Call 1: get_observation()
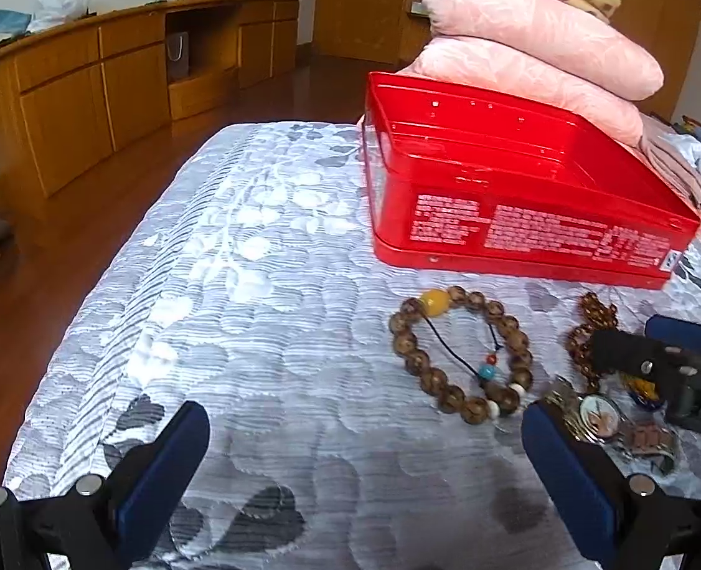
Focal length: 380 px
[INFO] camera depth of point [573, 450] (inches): 2.9
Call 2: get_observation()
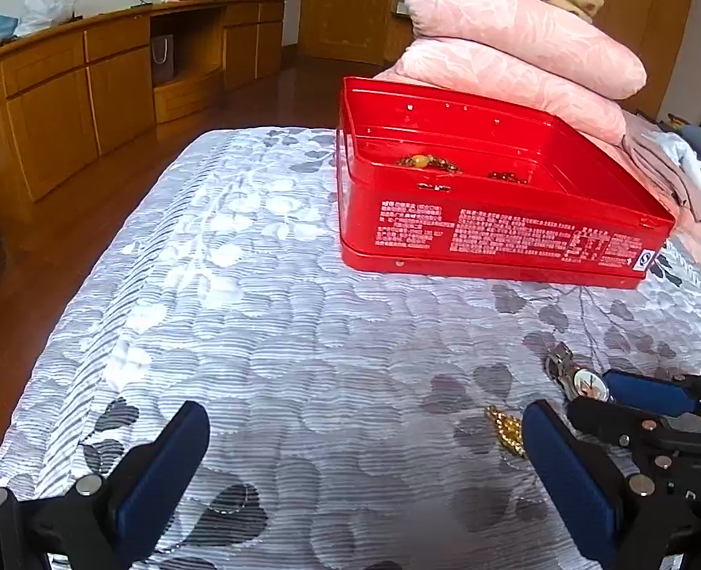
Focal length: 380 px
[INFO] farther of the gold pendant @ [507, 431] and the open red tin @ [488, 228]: open red tin
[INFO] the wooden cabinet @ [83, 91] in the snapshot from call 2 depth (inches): 41.8
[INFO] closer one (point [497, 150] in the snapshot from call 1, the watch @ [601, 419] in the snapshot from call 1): watch @ [601, 419] in the snapshot from call 1
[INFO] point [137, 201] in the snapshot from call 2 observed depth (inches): 44.2
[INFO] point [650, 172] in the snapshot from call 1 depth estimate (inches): 9.9
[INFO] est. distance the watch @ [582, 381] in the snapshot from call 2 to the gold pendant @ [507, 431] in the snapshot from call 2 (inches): 2.3
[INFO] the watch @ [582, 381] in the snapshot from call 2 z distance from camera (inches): 6.7
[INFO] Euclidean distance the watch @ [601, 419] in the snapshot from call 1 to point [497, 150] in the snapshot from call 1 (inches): 12.9
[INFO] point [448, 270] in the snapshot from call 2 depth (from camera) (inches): 9.0
